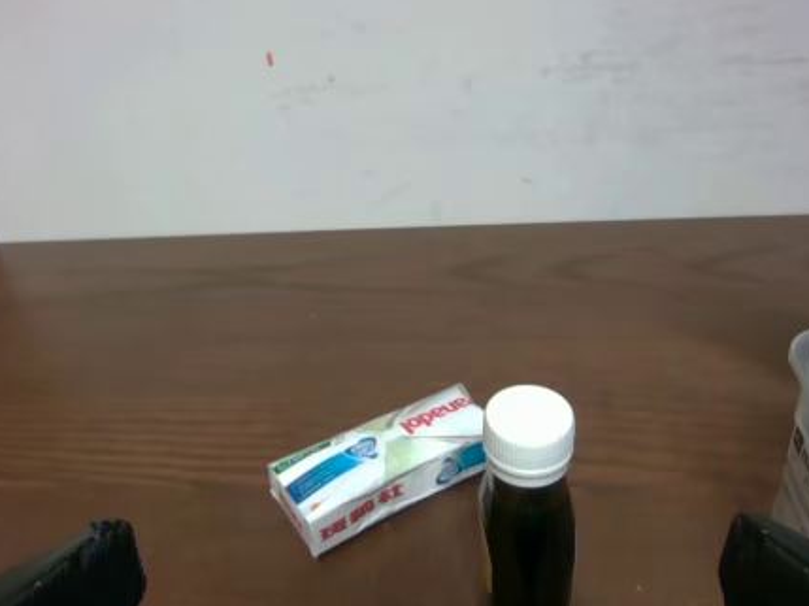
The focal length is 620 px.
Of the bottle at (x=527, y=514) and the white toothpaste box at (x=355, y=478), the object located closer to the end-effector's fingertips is the bottle.
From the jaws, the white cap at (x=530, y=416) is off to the right as seen in the photo.
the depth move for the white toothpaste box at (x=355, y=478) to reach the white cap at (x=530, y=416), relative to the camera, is closer
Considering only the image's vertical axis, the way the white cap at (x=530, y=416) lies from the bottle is up.
